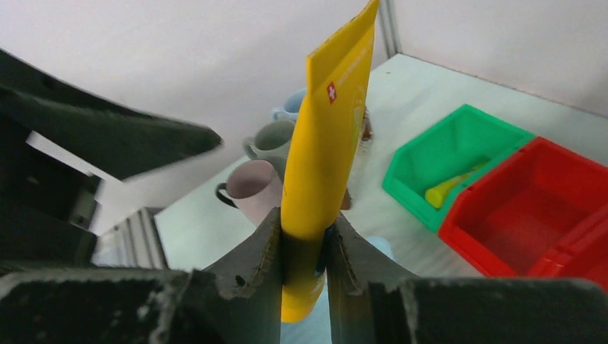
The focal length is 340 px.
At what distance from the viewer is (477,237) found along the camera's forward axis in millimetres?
447

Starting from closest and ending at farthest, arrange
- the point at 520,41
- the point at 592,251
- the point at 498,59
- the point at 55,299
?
the point at 55,299 → the point at 592,251 → the point at 520,41 → the point at 498,59

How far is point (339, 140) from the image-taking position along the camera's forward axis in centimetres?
8.3

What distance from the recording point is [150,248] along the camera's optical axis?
0.661 m

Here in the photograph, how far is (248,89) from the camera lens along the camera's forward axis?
0.754 m

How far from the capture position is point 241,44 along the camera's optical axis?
69.9 cm

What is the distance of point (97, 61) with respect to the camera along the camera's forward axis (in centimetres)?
59.0

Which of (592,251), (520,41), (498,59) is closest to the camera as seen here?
(592,251)

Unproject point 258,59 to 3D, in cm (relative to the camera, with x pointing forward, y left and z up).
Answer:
(73.0, 9.9, 24.5)

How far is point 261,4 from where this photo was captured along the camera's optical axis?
67.8 centimetres

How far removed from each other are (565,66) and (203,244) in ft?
2.252

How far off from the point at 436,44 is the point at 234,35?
443 mm

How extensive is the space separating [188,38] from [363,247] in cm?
66.0

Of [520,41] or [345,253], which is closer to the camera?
[345,253]

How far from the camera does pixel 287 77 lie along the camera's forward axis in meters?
0.786

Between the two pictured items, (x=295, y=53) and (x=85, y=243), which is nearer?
(x=85, y=243)

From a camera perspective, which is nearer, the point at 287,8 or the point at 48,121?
the point at 48,121

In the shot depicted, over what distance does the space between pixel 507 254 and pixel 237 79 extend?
592 mm

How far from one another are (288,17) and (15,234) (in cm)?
67.9

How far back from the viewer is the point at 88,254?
0.580 feet

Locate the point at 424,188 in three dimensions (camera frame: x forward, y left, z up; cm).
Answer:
(53.4, -19.3, -2.7)

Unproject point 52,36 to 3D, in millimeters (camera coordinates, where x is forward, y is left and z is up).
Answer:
(543, 408, 220)

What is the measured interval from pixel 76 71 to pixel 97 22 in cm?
9.3
